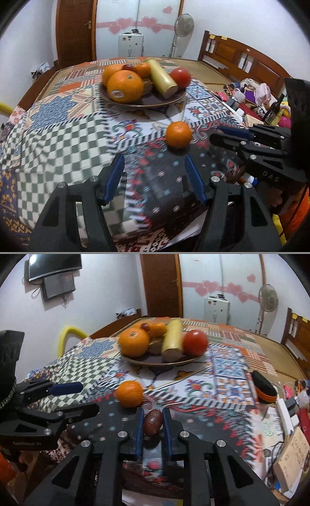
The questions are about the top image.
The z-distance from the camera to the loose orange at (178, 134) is 14.6 cm.
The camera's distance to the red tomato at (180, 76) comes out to 22.8 cm.
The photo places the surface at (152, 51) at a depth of 191.8 cm.
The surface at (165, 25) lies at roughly 158.9 cm from the camera.
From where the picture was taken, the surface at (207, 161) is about 15.1 cm away.
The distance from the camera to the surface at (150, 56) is 196.8 cm.
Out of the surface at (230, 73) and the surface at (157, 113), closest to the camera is the surface at (157, 113).
